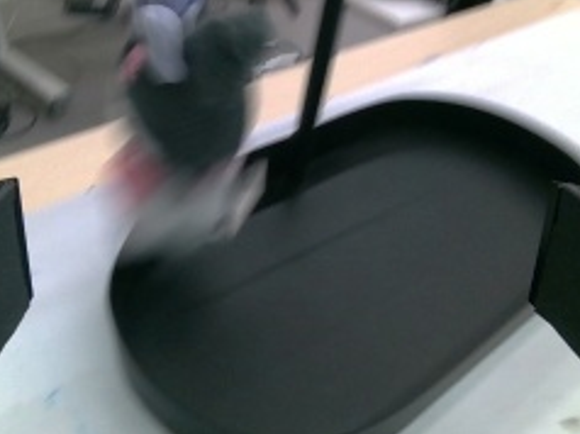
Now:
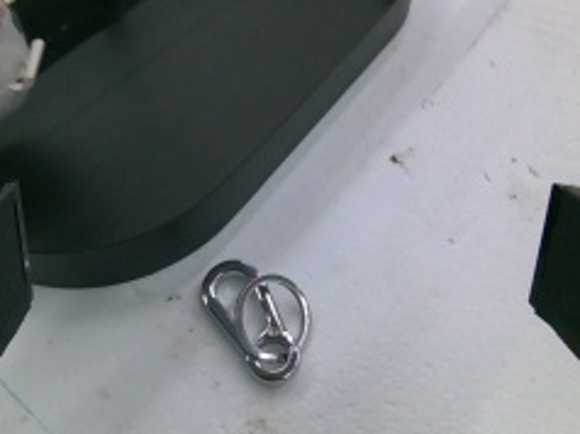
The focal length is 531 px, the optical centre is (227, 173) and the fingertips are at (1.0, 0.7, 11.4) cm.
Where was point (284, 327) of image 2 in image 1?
out of view
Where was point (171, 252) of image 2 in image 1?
out of view
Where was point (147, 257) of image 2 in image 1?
out of view
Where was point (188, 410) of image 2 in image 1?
out of view
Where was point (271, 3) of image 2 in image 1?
[445, 215]
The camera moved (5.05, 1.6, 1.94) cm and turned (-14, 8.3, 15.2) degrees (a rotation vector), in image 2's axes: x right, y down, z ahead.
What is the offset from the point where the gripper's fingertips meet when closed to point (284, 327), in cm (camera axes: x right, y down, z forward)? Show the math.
In image 1: out of view, so can't triangulate
Depth by eye: about 18.9 cm
Right of the camera = (x - centre x) * depth / focal length = (284 - 227) * 18.9 / 531 = 2.0 cm
Down from the camera = (y - centre y) * depth / focal length = (327 - 173) * 18.9 / 531 = 5.5 cm
From the fingertips = (right, down, depth) - fingertips = (2.0, 5.5, 18.9) - (1.0, 0.7, 11.4) = (1.0, 4.8, 7.5) cm
Would closing now pinch that exact spot? no
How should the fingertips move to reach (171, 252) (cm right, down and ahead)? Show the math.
In image 1: out of view, so can't triangulate
Depth by eye: about 20.1 cm
Right of the camera = (x - centre x) * depth / focal length = (171 - 227) * 20.1 / 531 = -2.1 cm
Down from the camera = (y - centre y) * depth / focal length = (252 - 173) * 20.1 / 531 = 3.0 cm
From the fingertips = (right, down, depth) - fingertips = (-2.1, 3.0, 20.1) - (1.0, 0.7, 11.4) = (-3.1, 2.3, 8.7) cm
Would closing now pinch that exact spot? no
